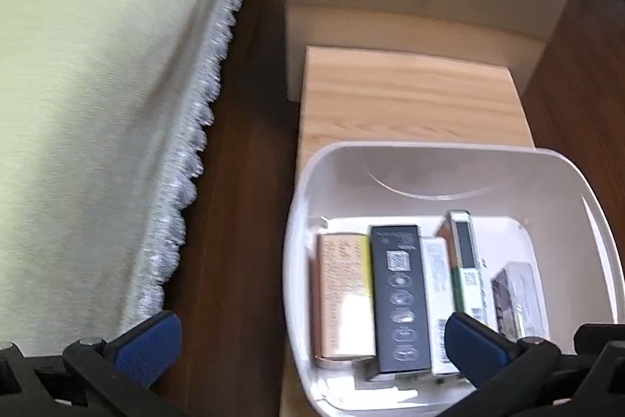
Which side, right or left, should the arm veer to avoid clipping the white plastic bin @ <599, 236>?
left
If the white plastic bin @ <599, 236> were pushed sideways toward the image's nearest edge, would it go right or left?
right
